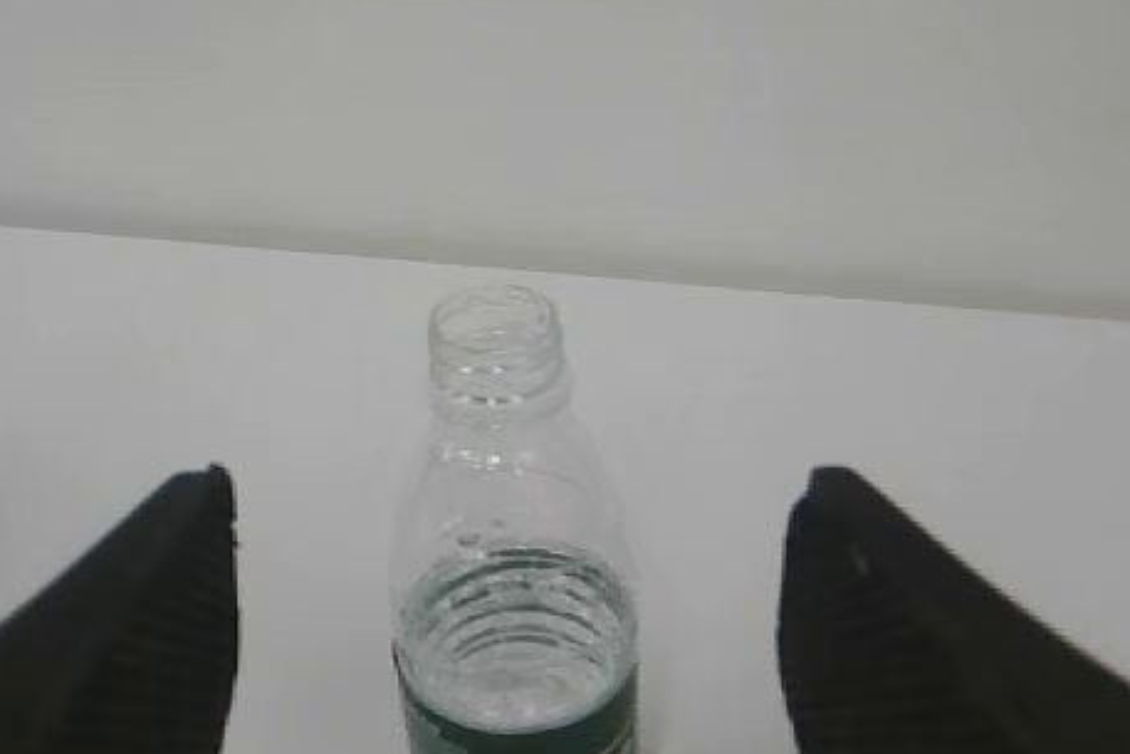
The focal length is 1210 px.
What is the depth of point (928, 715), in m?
0.084
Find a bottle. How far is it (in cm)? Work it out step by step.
Location: (515, 614)
Edge pixels: (390, 592), (633, 587)
Apparent span = √((633 - 390)² + (592 - 587)²) = 243 px
True span ≈ 5.8 cm
Depth = focal length · true span / apparent span = 1210 · 5.8 / 243 = 28.9 cm
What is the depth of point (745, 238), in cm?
56.3
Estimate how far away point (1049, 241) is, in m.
0.523
